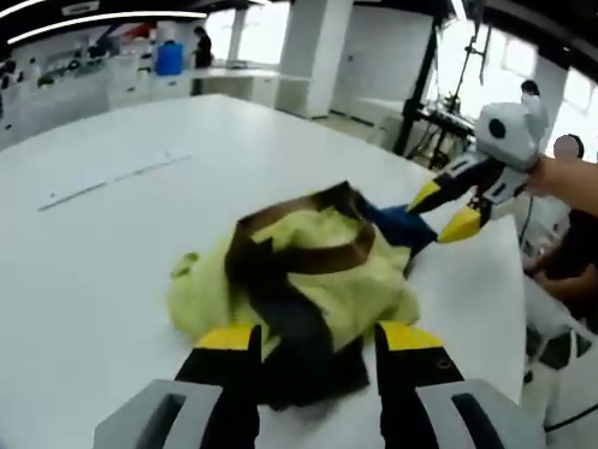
### Which lies at a shorter distance from the camera: point 159,36 or point 431,58? Answer in a sentence.
That would be point 431,58.

### Which of point 223,37 and point 306,198 is at the front, depth-wise? Tell me briefly.
Going with point 306,198.

### the depth at point 238,356? Report lengths in cm. Answer in a sentence.
The camera is 8.0 cm from point 238,356.

### nearer the camera? point 230,349 or point 389,39
Answer in a sentence.
Pretty sure it's point 230,349.

